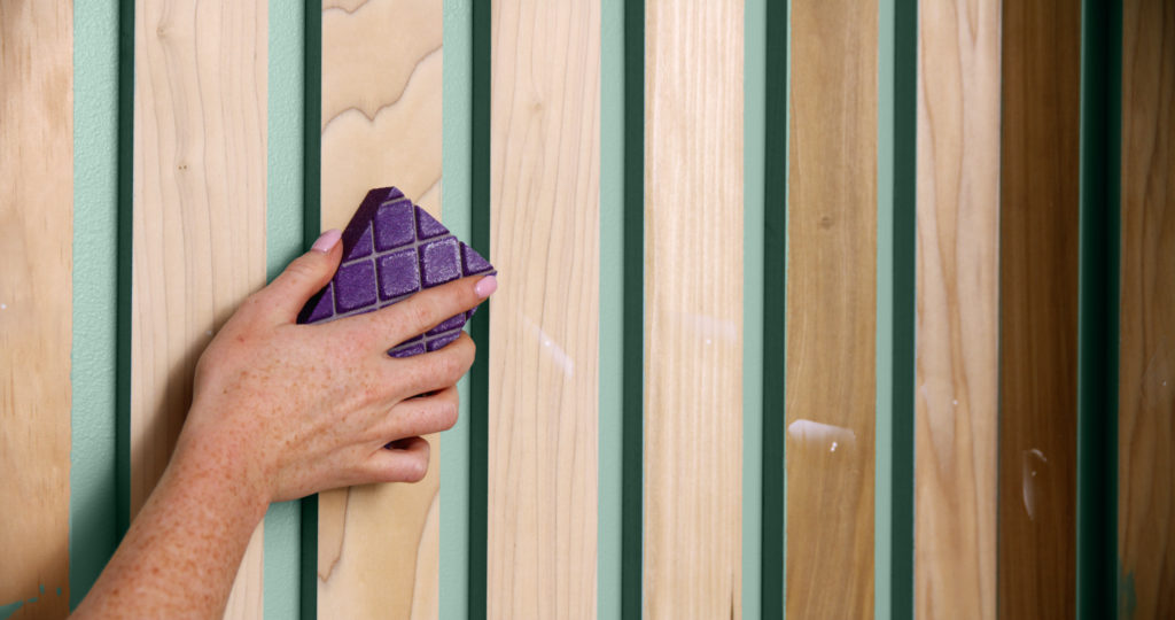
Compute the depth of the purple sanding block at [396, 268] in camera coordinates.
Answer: Approx. 42.8 cm.
